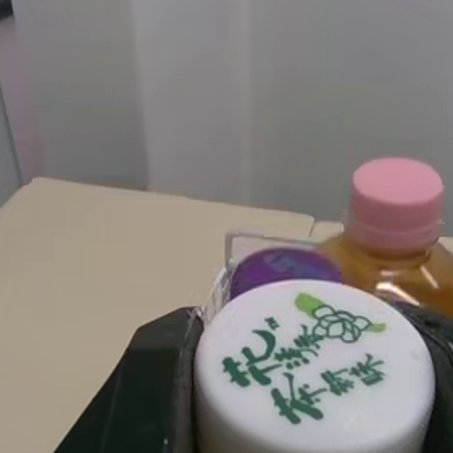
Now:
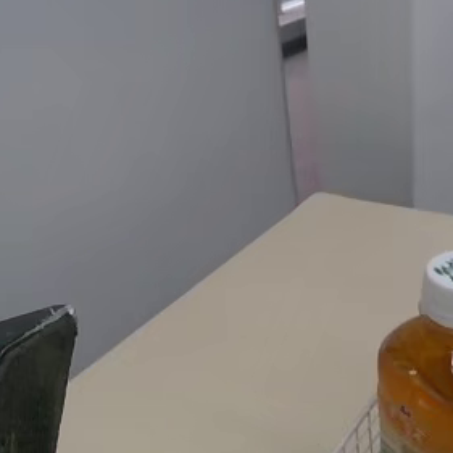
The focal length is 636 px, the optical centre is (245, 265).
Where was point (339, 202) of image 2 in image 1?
[60, 194]
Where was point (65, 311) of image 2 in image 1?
on the gripper
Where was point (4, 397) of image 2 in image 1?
on the gripper
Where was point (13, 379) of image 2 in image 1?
on the gripper
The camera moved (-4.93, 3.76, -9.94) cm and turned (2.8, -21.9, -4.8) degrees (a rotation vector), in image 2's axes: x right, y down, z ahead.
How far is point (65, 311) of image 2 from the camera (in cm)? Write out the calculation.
Match in image 1: it moves with the camera, so can't triangulate
Depth by eye: about 9.6 cm
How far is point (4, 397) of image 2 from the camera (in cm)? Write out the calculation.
Match in image 1: it moves with the camera, so can't triangulate
Depth by eye: about 7.1 cm
